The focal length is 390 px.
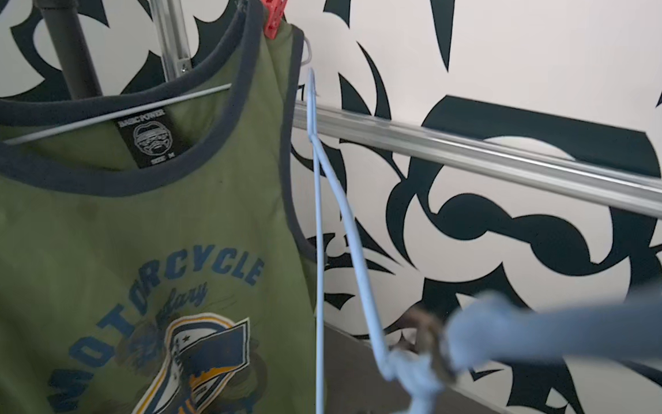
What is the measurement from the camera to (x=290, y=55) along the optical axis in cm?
39.8

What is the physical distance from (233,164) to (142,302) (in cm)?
12.9

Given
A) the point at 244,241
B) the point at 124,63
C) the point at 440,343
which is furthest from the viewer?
the point at 124,63

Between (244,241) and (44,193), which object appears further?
(244,241)

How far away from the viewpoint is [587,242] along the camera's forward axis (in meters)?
0.442

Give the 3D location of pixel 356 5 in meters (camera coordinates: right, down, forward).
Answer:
(0.036, -0.240, 0.498)

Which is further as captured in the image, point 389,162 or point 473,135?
point 389,162

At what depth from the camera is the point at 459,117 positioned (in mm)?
480

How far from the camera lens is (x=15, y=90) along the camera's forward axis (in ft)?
1.897

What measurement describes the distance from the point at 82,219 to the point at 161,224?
0.061 metres

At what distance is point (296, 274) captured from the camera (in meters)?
0.463

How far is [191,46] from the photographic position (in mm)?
700

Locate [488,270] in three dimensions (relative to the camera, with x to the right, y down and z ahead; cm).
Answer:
(23.5, 8.8, 54.4)

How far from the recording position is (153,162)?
334 millimetres

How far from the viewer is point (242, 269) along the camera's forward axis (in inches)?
16.70

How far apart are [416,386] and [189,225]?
1.077 ft

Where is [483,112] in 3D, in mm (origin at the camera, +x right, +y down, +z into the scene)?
(191, -111, 458)

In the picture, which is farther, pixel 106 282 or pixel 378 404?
pixel 378 404

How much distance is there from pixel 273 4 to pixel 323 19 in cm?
17.7

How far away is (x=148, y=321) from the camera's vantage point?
344 mm

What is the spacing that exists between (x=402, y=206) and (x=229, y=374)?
1.021 ft

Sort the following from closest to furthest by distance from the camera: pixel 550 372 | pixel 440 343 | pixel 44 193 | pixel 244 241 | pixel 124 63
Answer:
1. pixel 440 343
2. pixel 44 193
3. pixel 244 241
4. pixel 550 372
5. pixel 124 63

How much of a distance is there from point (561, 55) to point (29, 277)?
1.594ft
